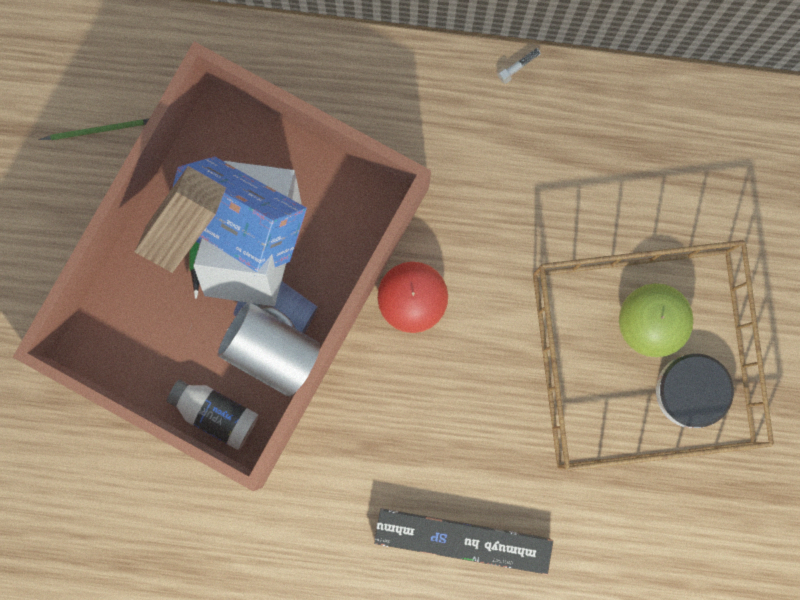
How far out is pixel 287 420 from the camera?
168.5 centimetres

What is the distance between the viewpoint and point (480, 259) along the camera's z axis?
1821 mm

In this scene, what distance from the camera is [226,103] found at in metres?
1.83

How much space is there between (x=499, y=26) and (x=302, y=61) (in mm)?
720

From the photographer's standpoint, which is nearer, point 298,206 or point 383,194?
point 298,206

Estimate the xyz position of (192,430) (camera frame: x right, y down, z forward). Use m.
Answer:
(-0.240, 0.151, 1.800)

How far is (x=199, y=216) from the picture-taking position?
1.64 metres

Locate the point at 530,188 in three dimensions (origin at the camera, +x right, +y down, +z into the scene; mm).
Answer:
(154, -131, 1829)

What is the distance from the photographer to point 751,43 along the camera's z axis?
2.41 metres

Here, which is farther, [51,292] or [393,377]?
[393,377]

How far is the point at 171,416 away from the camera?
1801 mm

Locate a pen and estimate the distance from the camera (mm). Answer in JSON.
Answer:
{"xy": [96, 130], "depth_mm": 1827}

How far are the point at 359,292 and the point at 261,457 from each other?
0.682 feet

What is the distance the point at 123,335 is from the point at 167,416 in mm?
108

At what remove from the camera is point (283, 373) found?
167.0cm

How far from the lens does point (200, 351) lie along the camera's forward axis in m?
1.81

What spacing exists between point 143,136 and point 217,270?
17.3cm

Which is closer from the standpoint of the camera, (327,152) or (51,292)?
(51,292)
